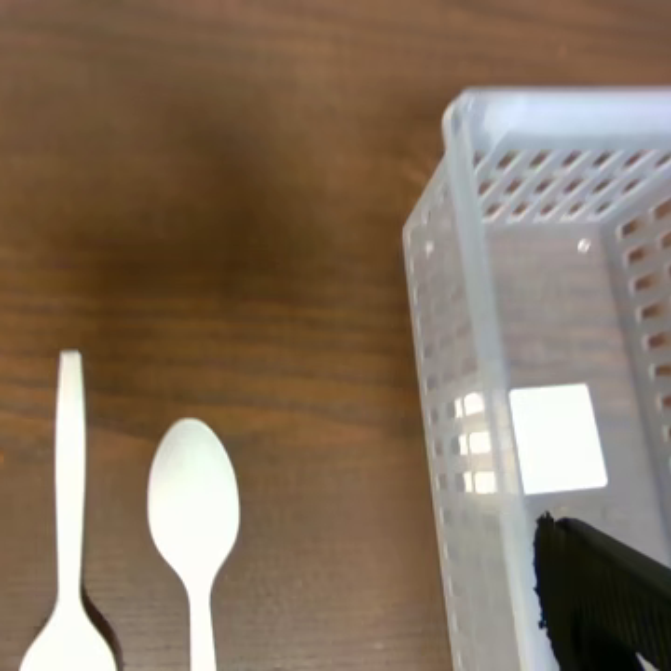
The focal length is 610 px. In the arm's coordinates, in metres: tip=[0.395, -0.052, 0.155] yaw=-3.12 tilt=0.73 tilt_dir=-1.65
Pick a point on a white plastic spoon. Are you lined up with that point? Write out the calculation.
White plastic spoon: at (191, 485)
Going straight down, the gripper lands at: (207, 522)
Offset right in the picture ≈ -0.007 m
Offset up in the picture ≈ 0.015 m
Picture right, in the arm's axes = (cos(yaw), sin(yaw)) = (cos(-3.12), sin(-3.12)) = (-1.000, -0.022)
Picture up, in the arm's axes = (-sin(yaw), cos(yaw)) = (0.022, -1.000)
Move = offset right × picture right + offset up × picture up = -0.007 × (-1.000, -0.022) + 0.015 × (0.022, -1.000) = (0.007, -0.015) m
New position = tip + move = (0.395, -0.052) + (0.007, -0.015) = (0.402, -0.067) m
Length of the move = √(0.007² + (-0.015)²) = 0.017 m
Lined up (within 0.02 m)? 0.017 < 0.02, so yes
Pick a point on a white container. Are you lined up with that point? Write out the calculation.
White container: at (621, 252)
Going straight down, the gripper lands at: (207, 522)
Offset right in the picture ≈ 0.198 m
Offset up in the picture ≈ 0.127 m
Picture right, in the arm's axes = (cos(yaw), sin(yaw)) = (cos(-3.12), sin(-3.12)) = (-1.000, -0.022)
Picture up, in the arm's axes = (-sin(yaw), cos(yaw)) = (0.022, -1.000)
Move = offset right × picture right + offset up × picture up = 0.198 × (-1.000, -0.022) + 0.127 × (0.022, -1.000) = (-0.195, -0.131) m
New position = tip + move = (0.395, -0.052) + (-0.195, -0.131) = (0.200, -0.183) m
Length of the move = √((-0.195)² + (-0.131)²) = 0.235 m
Lined up (within 0.02 m)? 0.235 ≥ 0.02, so no
